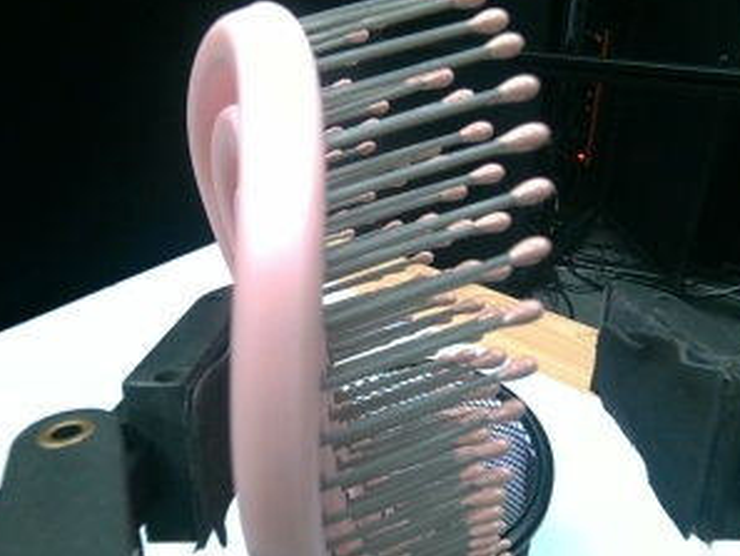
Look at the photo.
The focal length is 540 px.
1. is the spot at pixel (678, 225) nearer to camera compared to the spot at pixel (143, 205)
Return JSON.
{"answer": false}
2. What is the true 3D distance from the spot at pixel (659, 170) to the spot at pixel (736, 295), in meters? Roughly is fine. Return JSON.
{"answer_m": 0.5}
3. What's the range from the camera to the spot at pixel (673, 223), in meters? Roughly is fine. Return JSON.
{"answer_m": 1.5}
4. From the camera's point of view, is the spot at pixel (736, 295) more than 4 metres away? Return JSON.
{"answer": false}
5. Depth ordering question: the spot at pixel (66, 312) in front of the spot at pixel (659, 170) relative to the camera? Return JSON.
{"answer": true}
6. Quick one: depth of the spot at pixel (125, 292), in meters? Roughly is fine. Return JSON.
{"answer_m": 0.5}
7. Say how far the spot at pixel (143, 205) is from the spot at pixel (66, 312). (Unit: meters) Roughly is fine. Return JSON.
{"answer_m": 0.8}
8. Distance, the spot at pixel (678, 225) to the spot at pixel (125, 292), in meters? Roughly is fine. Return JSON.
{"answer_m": 1.5}
